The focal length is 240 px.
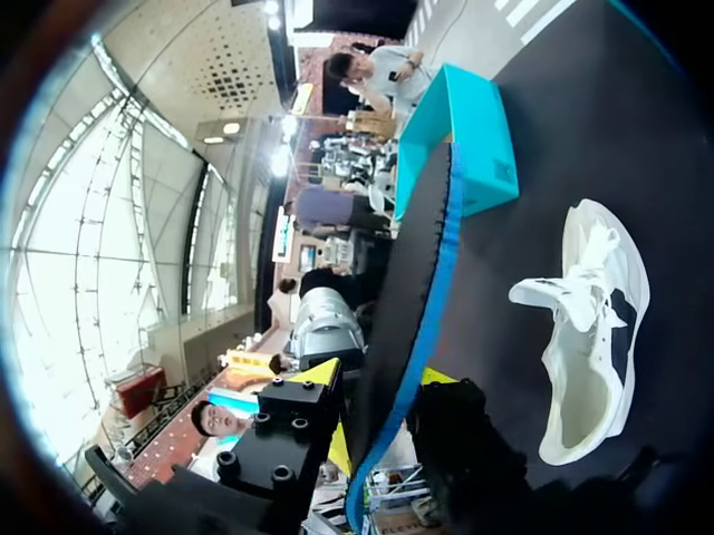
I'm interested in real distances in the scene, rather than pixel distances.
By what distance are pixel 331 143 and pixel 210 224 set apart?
397.1cm

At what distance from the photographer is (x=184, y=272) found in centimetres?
441.8

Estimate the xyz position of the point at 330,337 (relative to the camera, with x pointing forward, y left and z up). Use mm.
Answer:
(251, 46, -70)

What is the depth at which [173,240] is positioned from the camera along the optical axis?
3.98m

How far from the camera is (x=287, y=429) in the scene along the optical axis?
63 mm

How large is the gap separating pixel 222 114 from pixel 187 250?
3719 millimetres

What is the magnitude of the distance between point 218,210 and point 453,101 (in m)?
6.74

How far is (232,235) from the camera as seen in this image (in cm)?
576.3

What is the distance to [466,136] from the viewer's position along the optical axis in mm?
326

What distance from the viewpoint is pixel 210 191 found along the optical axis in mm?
4871

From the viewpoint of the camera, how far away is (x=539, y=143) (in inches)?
10.98

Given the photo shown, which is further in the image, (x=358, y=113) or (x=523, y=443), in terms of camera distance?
(x=358, y=113)

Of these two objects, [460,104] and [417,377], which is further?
[460,104]

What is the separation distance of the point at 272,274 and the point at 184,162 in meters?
4.20

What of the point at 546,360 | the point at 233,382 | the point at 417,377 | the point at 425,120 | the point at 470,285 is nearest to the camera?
the point at 417,377

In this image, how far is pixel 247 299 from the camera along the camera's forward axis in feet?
21.48

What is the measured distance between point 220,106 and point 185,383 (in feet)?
23.45

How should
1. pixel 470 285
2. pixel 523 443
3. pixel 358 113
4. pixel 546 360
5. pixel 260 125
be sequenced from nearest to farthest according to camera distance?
pixel 546 360, pixel 523 443, pixel 470 285, pixel 358 113, pixel 260 125

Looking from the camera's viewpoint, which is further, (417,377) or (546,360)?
(546,360)

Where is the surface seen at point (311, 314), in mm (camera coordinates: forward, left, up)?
(299, 80, -54)

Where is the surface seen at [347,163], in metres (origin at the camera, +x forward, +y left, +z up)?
(4.361, 0.506, 2.241)

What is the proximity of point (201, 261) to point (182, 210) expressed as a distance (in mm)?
1463

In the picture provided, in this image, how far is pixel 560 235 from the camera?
0.26 metres
